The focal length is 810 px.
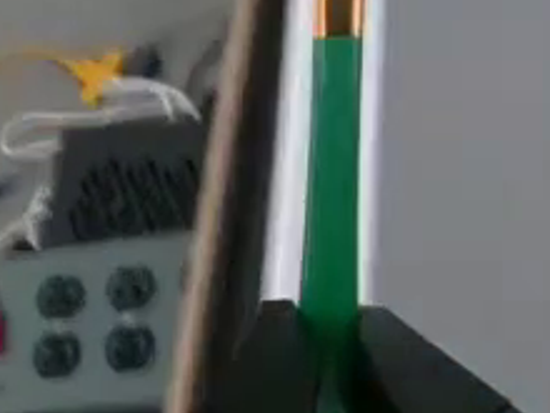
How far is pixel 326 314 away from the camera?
0.327 ft

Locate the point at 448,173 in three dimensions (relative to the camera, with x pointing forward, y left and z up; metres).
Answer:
(0.247, -0.053, 0.010)

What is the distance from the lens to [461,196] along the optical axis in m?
0.24

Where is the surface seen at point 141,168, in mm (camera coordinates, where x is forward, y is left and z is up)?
(598, 99, 28)

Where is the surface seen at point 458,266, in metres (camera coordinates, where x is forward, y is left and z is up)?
(0.236, -0.053, -0.017)

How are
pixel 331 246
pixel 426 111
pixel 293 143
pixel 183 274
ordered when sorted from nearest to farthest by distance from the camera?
pixel 331 246
pixel 293 143
pixel 426 111
pixel 183 274

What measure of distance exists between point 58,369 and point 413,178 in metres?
0.35

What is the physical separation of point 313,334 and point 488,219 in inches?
6.09

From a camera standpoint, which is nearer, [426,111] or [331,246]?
[331,246]

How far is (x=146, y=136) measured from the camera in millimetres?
609

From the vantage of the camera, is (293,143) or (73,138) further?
(73,138)

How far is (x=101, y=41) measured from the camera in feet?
4.57

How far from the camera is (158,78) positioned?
133.6cm

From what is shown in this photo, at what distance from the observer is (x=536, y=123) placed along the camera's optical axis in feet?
0.80

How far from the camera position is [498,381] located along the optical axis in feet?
0.73

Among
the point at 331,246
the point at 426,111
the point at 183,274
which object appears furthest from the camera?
the point at 183,274

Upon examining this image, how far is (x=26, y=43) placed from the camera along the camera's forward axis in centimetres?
143.6

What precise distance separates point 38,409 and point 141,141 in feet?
0.68

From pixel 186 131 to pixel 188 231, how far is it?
0.268ft

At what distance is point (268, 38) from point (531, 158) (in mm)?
87

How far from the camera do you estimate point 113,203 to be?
0.59m

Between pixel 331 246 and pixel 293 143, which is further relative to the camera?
pixel 293 143

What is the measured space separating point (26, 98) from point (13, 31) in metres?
0.15
